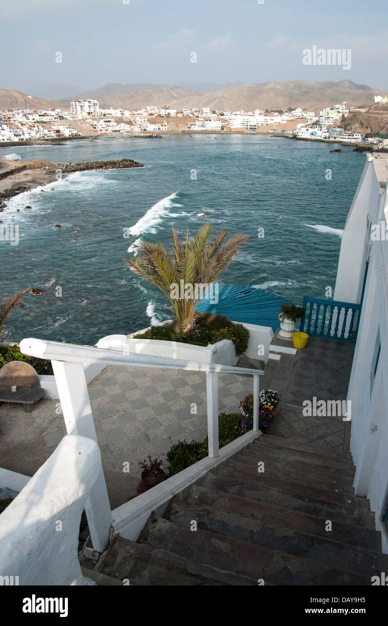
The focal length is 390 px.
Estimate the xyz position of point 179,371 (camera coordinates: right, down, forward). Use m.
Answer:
(-0.33, 1.29, 8.54)

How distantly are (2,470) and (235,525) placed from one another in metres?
3.69

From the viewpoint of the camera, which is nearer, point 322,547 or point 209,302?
point 322,547

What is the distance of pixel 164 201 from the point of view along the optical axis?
1795 inches

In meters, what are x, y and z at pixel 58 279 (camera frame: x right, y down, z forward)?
(-8.70, -2.12, 24.89)

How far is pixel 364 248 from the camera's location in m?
9.96

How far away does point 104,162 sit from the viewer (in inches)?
2825

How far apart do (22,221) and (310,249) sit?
26.8 m

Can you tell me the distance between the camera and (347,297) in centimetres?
1073

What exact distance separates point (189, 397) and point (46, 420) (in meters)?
2.65

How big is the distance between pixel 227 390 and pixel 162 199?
4190 centimetres

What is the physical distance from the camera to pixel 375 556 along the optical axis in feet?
10.8

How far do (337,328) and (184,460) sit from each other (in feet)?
20.6

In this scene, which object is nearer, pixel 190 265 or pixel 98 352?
pixel 98 352

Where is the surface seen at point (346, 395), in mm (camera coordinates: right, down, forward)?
(3180, 1716, 8078)

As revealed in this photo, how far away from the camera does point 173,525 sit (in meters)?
3.54

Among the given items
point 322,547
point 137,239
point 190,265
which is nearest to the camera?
point 322,547

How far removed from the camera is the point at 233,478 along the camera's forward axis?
461 cm

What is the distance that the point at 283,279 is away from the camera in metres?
25.6

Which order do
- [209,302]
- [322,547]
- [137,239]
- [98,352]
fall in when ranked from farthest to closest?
[137,239], [209,302], [322,547], [98,352]

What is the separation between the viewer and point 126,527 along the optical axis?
315 centimetres

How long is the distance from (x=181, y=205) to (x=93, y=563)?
43.8 metres

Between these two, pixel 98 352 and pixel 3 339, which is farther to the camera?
pixel 3 339
